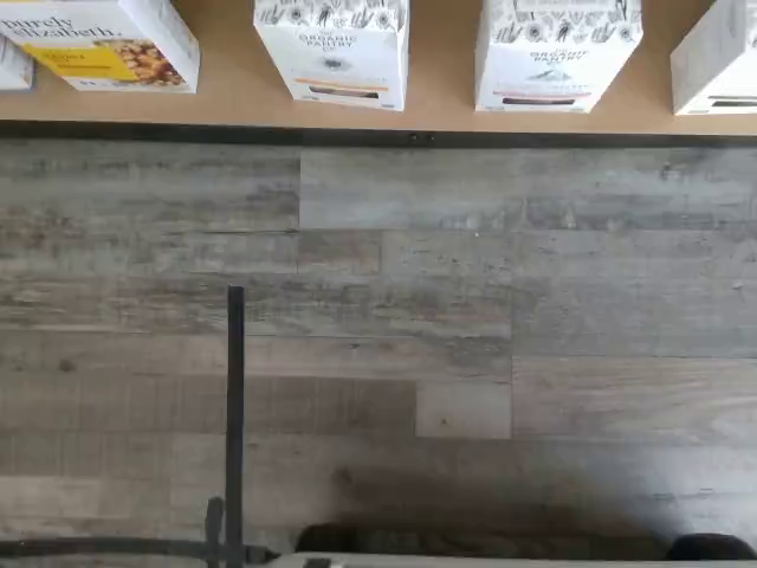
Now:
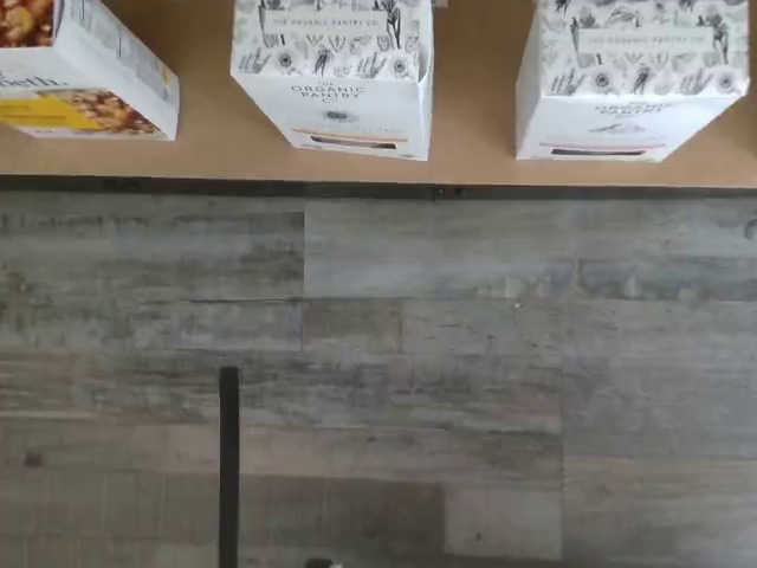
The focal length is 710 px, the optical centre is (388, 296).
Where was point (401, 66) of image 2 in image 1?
[384, 19]
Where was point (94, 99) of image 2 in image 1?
[138, 50]
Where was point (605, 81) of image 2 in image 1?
[536, 32]
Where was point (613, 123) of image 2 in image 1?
[546, 70]
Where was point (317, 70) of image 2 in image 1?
[320, 22]
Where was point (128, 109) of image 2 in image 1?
[163, 61]
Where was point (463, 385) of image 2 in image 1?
[431, 300]
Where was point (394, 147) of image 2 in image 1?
[377, 96]
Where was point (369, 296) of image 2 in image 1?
[354, 228]
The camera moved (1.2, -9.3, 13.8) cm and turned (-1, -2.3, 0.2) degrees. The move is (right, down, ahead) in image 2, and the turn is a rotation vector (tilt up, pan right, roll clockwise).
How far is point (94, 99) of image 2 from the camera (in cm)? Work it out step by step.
Match in image 1: (138, 50)
Lens distortion: small
Without the rotation = (138, 50) rotated by (1, 2.3, -0.2) degrees = (167, 40)
Parallax in x = 167 − 94 = 73 px
Pixels from centre = 167 − 388 = -221 px
Depth = (focal length × move right − pixels from centre × move ahead) ÷ parallax = (710 × 1.2 − (-221) × 13.8) ÷ 73 = (852 − (-3049.8)) ÷ 73 = 3901.8 ÷ 73 = 53.4 cm
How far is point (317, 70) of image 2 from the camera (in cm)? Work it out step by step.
Match in image 1: (320, 22)
Lens distortion: small
Without the rotation = (320, 22) rotated by (1, 2.3, -0.2) degrees = (347, 9)
Parallax in y = 9 − 70 = -61 px
Pixels from centre = 9 − 296 = -287 px
Depth = (focal length × move down − pixels from centre × move ahead) ÷ parallax = (710 × (-9.3) − (-287) × 13.8) ÷ (-61) = (-6603 − (-3960.6)) ÷ (-61) = -2642.4 ÷ (-61) = 43.3 cm
